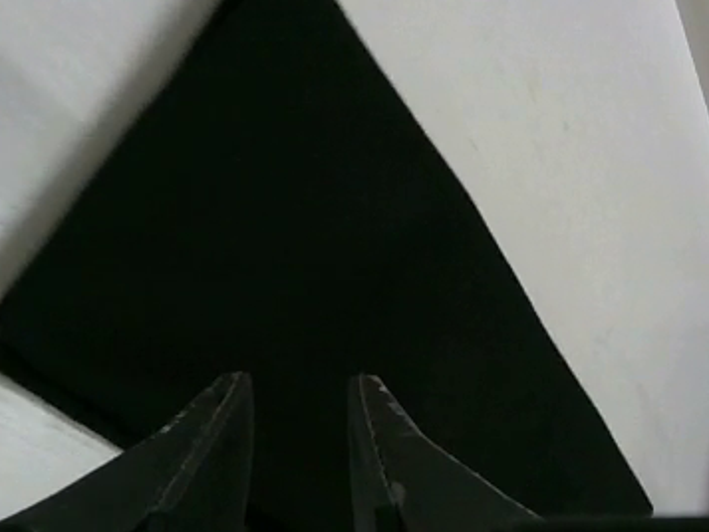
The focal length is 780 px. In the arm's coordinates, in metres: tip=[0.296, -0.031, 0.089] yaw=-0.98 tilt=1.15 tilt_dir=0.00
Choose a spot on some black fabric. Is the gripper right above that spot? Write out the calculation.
Black fabric: pixel (277, 227)
Where the gripper would land: (74, 369)
Gap right in the image ≈ 0.071 m
Gap up in the image ≈ 0.039 m
Image right, in the arm's axes = (cos(yaw), sin(yaw)) = (cos(-0.98), sin(-0.98)) = (0.557, -0.830)
Image up, in the arm's axes = (-sin(yaw), cos(yaw)) = (0.830, 0.557)
Move = gap right · image right + gap up · image up = 0.071 · (0.557, -0.830) + 0.039 · (0.830, 0.557) = (0.072, -0.037) m
Target = tip + move = (0.296, -0.031) + (0.072, -0.037) = (0.368, -0.068) m
Distance to move = √(0.072² + (-0.037)²) = 0.081 m
Lined up (within 0.02 m)? 0.081 ≥ 0.02, so no
